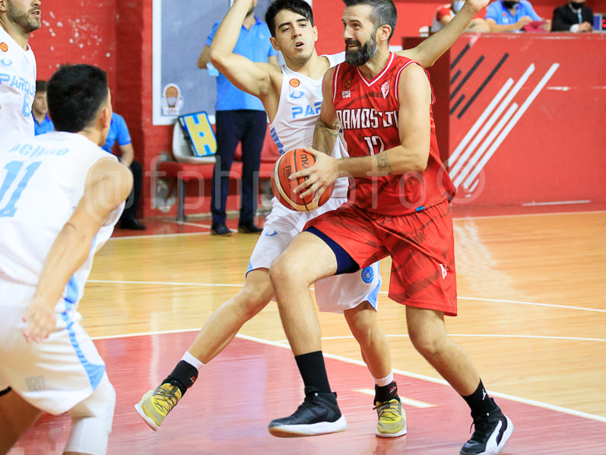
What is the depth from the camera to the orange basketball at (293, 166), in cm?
762.7
